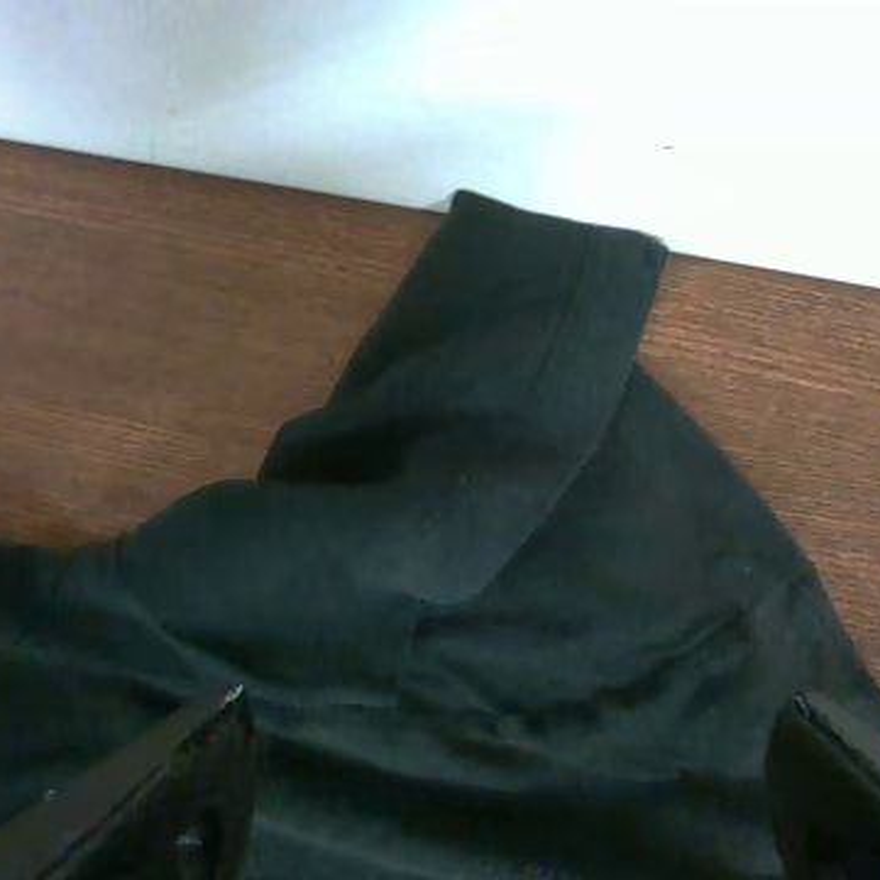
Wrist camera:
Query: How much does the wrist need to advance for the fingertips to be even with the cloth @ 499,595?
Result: 11.5 centimetres
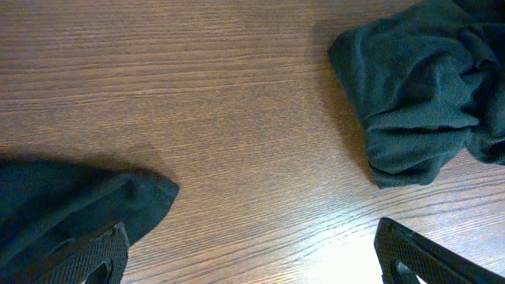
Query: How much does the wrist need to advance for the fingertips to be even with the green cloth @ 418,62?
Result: 15.5 centimetres
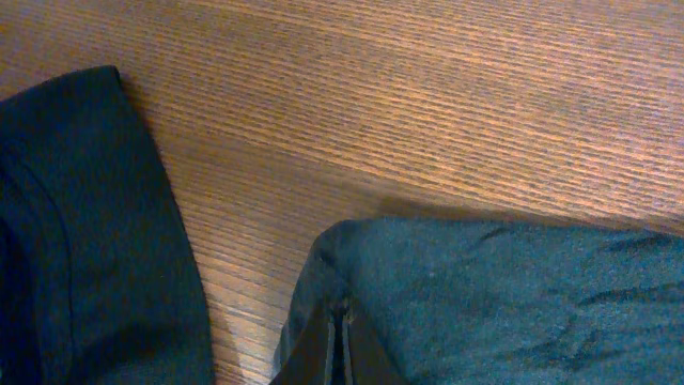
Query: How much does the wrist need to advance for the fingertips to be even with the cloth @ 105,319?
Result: 3.4 centimetres
